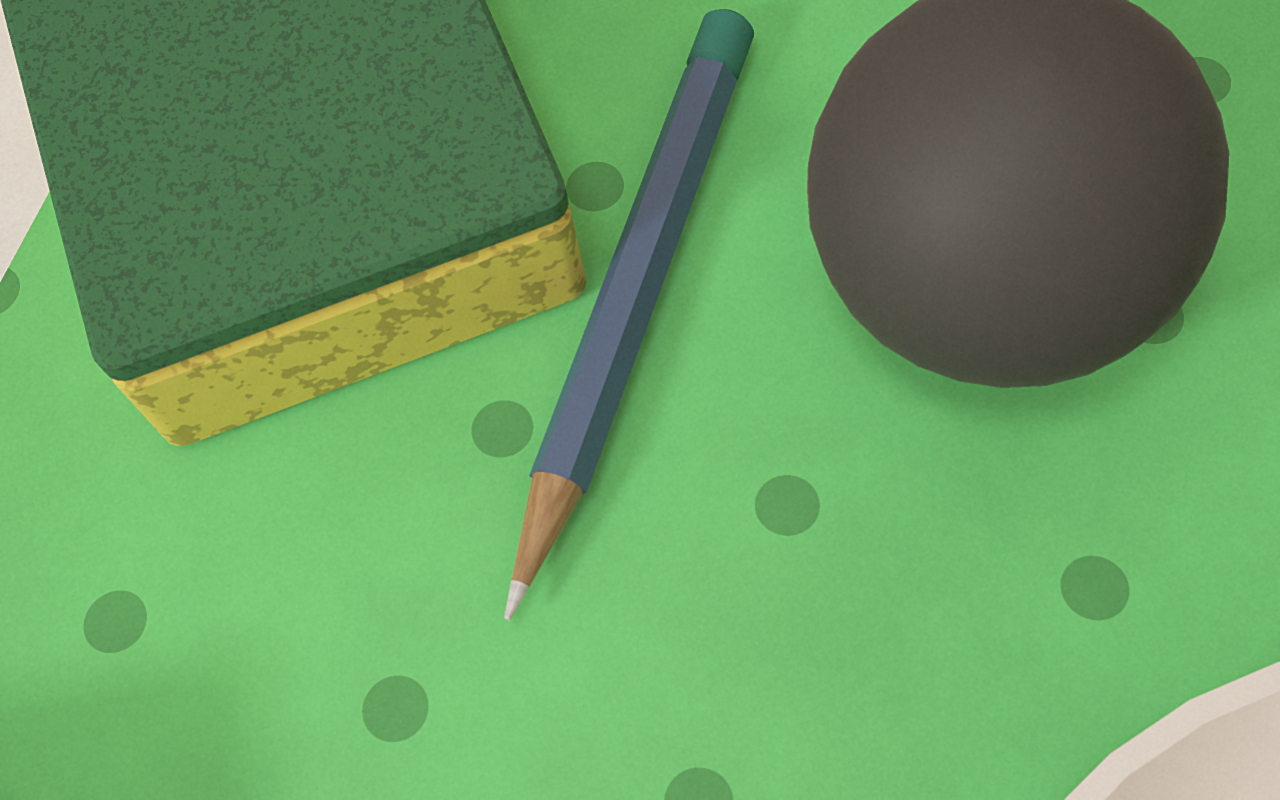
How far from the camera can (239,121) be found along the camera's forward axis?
0.226 meters

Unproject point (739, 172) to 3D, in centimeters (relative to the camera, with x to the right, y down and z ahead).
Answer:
(1.6, -3.7, 25.2)

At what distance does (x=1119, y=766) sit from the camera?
0.176 metres

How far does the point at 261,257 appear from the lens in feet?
0.710

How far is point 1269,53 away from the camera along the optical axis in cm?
25.4

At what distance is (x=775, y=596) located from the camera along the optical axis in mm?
222

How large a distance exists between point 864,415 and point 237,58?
0.356 feet

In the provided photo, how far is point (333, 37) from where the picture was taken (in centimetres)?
23.2

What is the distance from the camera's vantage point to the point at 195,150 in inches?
8.85

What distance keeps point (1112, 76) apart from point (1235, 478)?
0.069 meters

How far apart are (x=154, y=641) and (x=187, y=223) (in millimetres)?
61

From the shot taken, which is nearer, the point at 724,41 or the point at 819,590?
the point at 819,590

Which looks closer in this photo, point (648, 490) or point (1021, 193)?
point (1021, 193)

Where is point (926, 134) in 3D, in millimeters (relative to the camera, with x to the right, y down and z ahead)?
(36, -33, 191)

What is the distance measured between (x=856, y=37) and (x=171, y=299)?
0.122m

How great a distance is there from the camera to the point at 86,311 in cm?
21.5

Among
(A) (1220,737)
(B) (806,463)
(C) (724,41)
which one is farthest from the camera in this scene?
(C) (724,41)

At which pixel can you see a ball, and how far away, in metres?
[1018, 185], 0.187 metres
